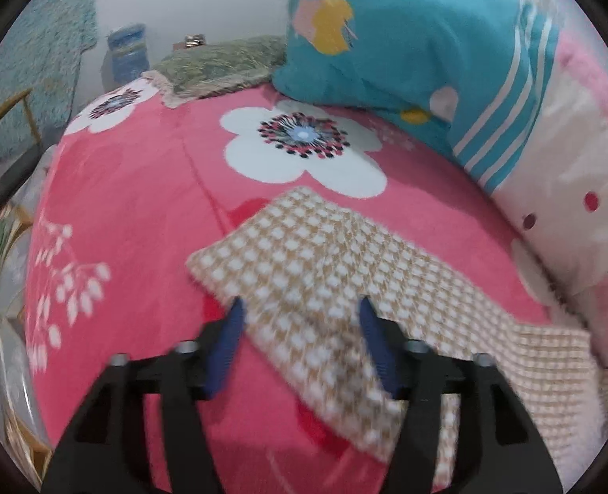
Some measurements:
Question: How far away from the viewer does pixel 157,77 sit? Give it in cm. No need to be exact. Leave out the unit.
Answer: 37

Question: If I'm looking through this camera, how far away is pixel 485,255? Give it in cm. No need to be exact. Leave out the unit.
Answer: 21

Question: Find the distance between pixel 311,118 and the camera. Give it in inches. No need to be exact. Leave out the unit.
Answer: 13

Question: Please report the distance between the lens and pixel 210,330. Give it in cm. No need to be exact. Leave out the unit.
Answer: 9

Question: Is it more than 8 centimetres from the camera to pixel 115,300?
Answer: Yes.

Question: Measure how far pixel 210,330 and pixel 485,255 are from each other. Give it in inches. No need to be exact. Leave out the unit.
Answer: 10

